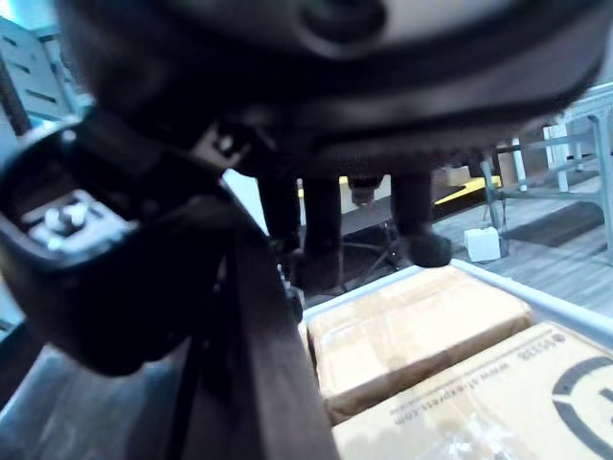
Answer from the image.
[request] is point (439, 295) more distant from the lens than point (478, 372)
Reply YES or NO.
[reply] YES
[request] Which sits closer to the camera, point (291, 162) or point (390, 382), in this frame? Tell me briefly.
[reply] Pretty sure it's point (291, 162).
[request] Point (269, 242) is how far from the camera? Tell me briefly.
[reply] Roughly 7.1 cm from the viewpoint.
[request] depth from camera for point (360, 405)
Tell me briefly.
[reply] Around 26.3 cm.
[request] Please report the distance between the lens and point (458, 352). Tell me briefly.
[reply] It's 27.2 cm away.
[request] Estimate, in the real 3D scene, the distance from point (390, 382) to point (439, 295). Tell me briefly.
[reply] It comes to 13.5 cm.
